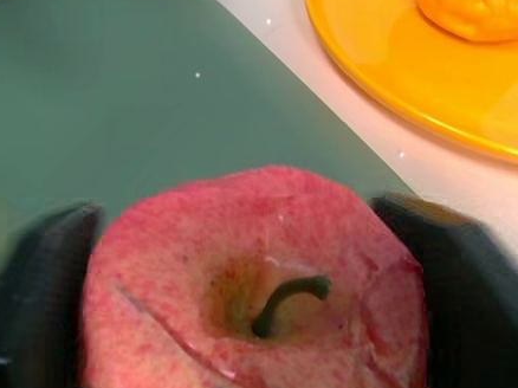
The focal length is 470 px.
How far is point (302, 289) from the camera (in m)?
0.070
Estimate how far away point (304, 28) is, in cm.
23.1
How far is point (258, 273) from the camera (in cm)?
7.5
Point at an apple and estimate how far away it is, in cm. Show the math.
Location: (256, 321)
Edge pixels: (83, 312), (425, 314)
Size in the image = √((425 - 83)² + (314 - 312)²) = 342 px
Physical size ≈ 5.0 cm
Depth = focal length · physical size / size in the image = 470 · 5.0 / 342 = 6.9 cm
